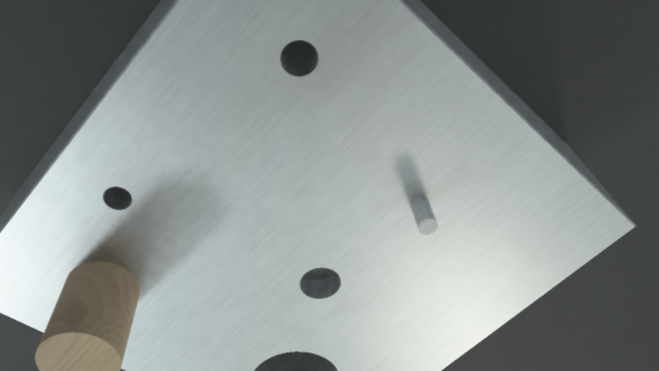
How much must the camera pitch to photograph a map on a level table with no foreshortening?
33 degrees
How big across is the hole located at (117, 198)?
0.3 inches
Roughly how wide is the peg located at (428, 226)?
0.2 inches
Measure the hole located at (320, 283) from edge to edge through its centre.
0.5 inches
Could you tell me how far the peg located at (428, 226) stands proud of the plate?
0.4 inches
